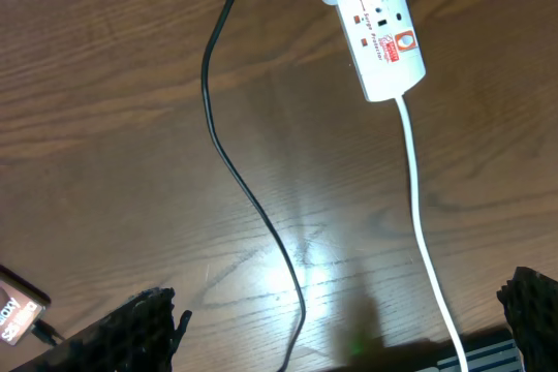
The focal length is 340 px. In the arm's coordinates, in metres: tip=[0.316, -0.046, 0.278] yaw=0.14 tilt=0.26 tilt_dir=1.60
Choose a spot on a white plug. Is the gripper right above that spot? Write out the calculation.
White plug: pixel (377, 24)
Going straight down, the gripper lands at: (321, 171)
Error right in the picture ≈ 0.054 m
Error up in the picture ≈ 0.148 m
Picture right, in the arm's axes = (cos(yaw), sin(yaw)) = (cos(0.14), sin(0.14)) = (0.990, 0.140)
Picture up, in the arm's axes = (-sin(yaw), cos(yaw)) = (-0.140, 0.990)
Move = error right × picture right + error up × picture up = 0.054 × (0.990, 0.140) + 0.148 × (-0.140, 0.990) = (0.033, 0.154) m
Goal = tip + move = (0.316, -0.046) + (0.033, 0.154) = (0.349, 0.108) m
Distance to move = √(0.033² + 0.154²) = 0.157 m
Lined up (within 0.02 m)? 0.157 ≥ 0.02, so no
